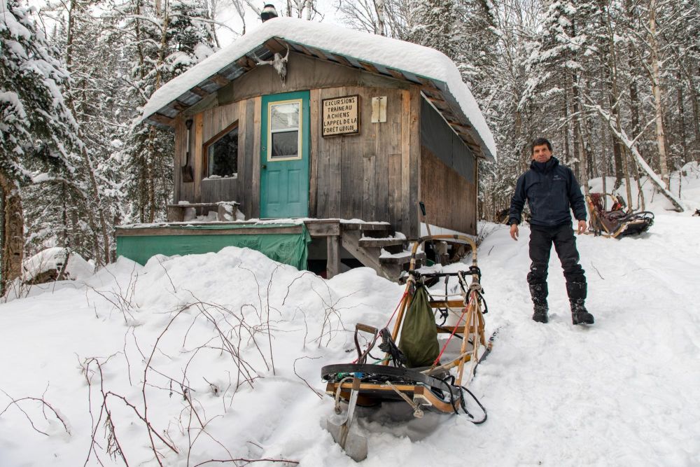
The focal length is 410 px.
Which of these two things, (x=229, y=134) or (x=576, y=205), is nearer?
(x=576, y=205)

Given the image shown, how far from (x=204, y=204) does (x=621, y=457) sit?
309 inches

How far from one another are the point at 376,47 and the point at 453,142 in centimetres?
443

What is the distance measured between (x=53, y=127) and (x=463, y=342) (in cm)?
785

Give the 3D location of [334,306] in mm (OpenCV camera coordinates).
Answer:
(-175, 810, 4523)

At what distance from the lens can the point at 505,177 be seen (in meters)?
22.8

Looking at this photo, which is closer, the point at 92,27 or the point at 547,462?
the point at 547,462

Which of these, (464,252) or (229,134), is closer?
(229,134)

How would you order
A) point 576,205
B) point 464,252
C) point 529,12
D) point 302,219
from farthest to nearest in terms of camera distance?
point 529,12 > point 464,252 > point 302,219 > point 576,205

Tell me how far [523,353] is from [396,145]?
4768mm

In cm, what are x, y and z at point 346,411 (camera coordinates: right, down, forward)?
(-2, 110, 251)

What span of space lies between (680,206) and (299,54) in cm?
1428

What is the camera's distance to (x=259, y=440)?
2.34m

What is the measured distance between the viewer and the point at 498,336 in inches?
154

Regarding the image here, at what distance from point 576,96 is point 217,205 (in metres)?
16.7

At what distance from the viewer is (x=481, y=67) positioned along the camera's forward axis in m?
19.7

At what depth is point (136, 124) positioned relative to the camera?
8953 mm

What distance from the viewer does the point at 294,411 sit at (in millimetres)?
2697

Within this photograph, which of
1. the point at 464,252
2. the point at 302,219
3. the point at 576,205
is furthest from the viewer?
the point at 464,252

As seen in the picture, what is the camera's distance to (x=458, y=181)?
36.7ft

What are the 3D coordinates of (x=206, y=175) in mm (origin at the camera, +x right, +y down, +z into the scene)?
(-3268, -1320, 9234)

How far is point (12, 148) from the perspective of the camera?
21.8 ft

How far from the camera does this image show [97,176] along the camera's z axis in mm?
13922
